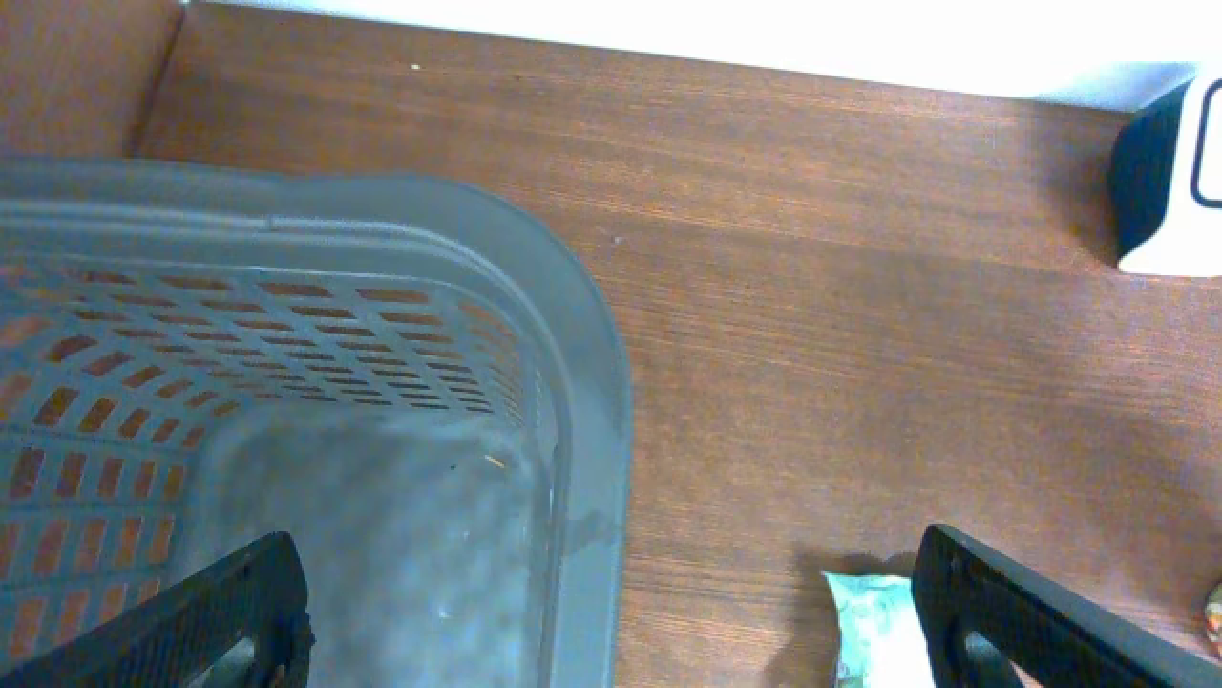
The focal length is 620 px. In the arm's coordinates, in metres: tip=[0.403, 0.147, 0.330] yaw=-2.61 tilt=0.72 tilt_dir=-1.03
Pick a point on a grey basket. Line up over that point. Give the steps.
Grey basket: pixel (571, 383)
Where the gripper would land: (610, 546)
Offset right in the image ≈ -0.011 m
Offset up in the image ≈ 0.042 m
Image right, in the arm's axes = (cos(yaw), sin(yaw)) = (cos(-2.61), sin(-2.61)) = (-0.862, -0.507)
Image up, in the arm's axes = (-sin(yaw), cos(yaw)) = (0.507, -0.862)
Move = offset right · image right + offset up · image up = -0.011 · (-0.862, -0.507) + 0.042 · (0.507, -0.862) = (0.031, -0.031) m
New position = tip + move = (0.403, 0.147) + (0.031, -0.031) = (0.434, 0.116) m
Length of the move = √(0.031² + (-0.031)²) = 0.044 m
Lined up to begin with (within 0.02 m)? 0.044 ≥ 0.02, so no
